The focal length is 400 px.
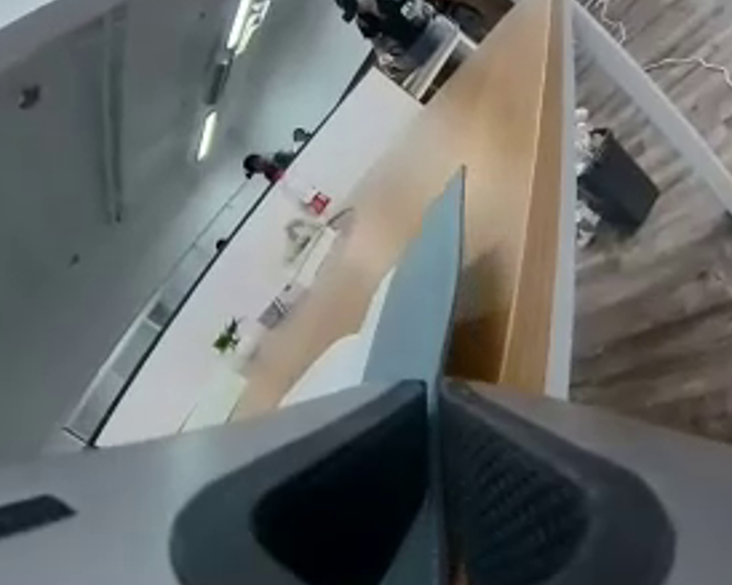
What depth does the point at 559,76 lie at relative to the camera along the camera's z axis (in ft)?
0.981

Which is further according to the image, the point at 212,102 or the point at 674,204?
the point at 212,102

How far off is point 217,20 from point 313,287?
5137 millimetres

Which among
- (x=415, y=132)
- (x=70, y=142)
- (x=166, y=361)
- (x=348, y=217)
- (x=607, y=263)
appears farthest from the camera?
(x=70, y=142)

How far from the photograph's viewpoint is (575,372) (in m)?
1.064

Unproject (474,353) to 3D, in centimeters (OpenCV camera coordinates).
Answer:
(4.6, 2.8, 17.6)

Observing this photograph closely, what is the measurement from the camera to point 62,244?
4628mm

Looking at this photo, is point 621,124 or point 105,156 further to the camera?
point 105,156

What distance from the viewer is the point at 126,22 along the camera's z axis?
294.3cm

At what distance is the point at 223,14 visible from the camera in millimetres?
4252

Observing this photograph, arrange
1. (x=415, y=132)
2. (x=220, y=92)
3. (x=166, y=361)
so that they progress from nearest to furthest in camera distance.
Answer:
(x=415, y=132) < (x=166, y=361) < (x=220, y=92)

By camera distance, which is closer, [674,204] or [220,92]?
[674,204]

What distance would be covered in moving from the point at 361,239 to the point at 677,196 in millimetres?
995

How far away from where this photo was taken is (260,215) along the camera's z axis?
122.4 cm

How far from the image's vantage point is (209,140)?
19.271ft

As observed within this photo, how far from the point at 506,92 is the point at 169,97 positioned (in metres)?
5.533

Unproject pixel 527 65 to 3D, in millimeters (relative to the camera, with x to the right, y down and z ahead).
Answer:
(160, -222, 337)

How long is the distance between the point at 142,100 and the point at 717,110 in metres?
5.223

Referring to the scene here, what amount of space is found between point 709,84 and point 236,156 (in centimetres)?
620.3

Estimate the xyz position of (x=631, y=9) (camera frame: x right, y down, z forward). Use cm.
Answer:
(155.1, -160.1, 165.4)

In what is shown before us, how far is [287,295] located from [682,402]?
0.862 m

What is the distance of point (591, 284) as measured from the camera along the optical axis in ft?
3.788

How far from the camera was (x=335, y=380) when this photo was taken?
0.922 feet
